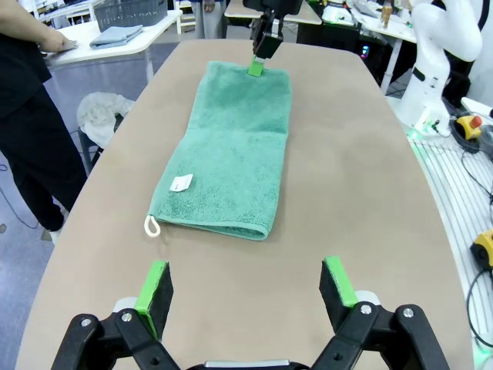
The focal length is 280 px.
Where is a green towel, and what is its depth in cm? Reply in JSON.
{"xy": [232, 146], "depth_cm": 47.1}
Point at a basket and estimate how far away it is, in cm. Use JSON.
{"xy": [122, 13], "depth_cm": 96.8}
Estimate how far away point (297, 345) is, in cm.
27.3
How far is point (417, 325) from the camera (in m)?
0.077
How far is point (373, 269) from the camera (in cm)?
33.3
